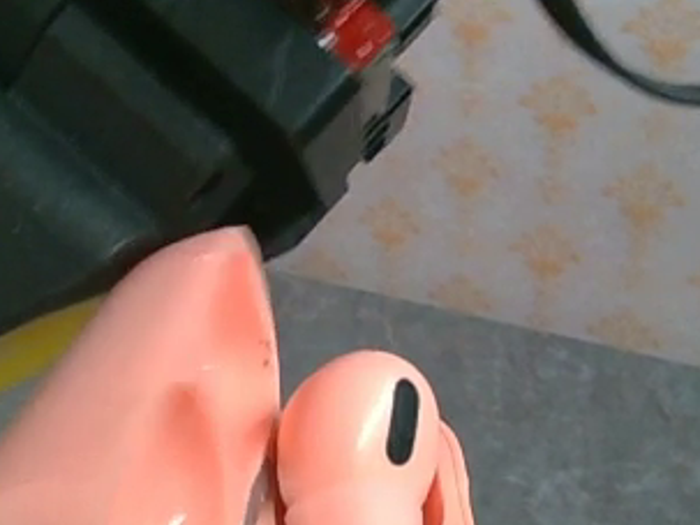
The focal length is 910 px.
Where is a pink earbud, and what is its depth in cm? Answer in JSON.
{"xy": [361, 426], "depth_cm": 7.6}
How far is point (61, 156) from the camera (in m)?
0.078
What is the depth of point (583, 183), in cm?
69.8
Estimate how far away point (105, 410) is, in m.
0.062
